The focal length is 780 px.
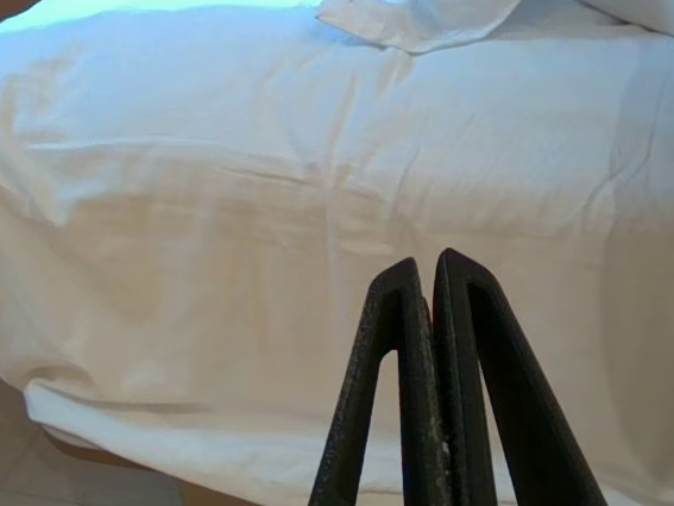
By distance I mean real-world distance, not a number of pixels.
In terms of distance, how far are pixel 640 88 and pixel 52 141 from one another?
1.247 ft

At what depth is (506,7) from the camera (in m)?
0.519

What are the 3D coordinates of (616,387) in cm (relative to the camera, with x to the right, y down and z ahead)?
(17.4, 8.4, 47.3)

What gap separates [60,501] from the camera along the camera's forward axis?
93.4 centimetres

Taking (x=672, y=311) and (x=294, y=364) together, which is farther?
(x=294, y=364)

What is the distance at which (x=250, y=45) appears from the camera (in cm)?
55.2

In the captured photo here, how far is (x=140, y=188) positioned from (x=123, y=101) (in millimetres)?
62

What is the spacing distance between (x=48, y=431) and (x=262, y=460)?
0.180 metres

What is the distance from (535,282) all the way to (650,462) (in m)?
0.147

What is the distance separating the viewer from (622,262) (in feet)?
1.450

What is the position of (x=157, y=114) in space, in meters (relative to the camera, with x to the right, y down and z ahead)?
(-0.116, -0.088, 0.519)

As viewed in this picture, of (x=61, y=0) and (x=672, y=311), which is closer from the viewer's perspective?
(x=672, y=311)

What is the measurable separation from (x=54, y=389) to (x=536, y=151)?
40.9 centimetres

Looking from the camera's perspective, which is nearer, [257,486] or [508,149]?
[508,149]

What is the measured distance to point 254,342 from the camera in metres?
0.545

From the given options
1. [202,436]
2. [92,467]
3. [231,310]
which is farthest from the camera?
[92,467]

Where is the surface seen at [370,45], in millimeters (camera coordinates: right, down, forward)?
(24, -139, 540)

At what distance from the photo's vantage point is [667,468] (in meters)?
0.486

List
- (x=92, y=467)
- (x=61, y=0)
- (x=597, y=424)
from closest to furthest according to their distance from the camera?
(x=597, y=424) → (x=61, y=0) → (x=92, y=467)

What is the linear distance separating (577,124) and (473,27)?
0.368 feet

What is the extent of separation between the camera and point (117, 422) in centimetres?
59.7

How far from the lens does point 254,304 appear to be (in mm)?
529

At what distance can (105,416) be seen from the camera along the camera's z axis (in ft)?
1.971
